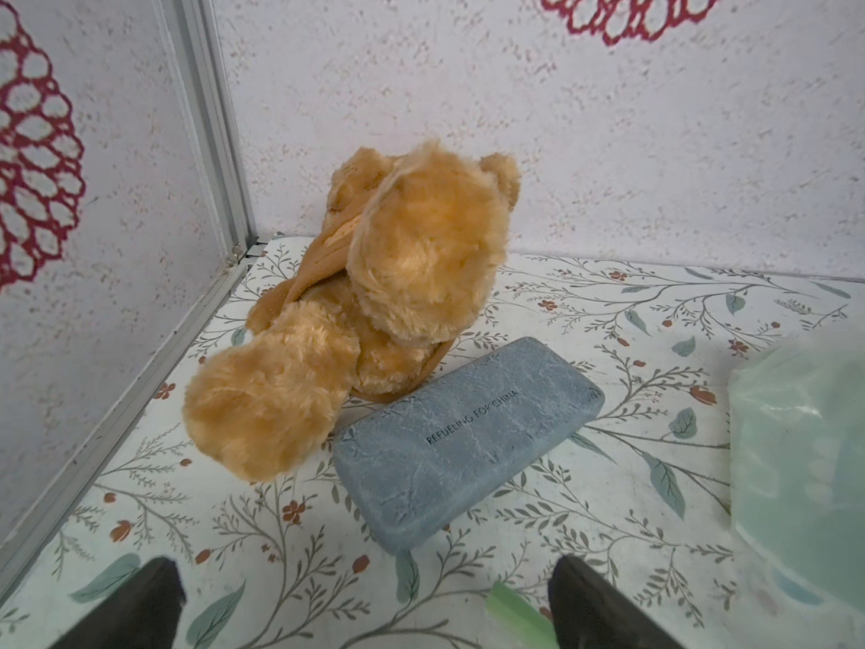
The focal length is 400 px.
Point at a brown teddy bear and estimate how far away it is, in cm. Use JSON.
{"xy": [356, 327], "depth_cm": 23.7}
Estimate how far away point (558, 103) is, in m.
0.37
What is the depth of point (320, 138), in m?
0.44
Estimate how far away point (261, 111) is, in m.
0.44
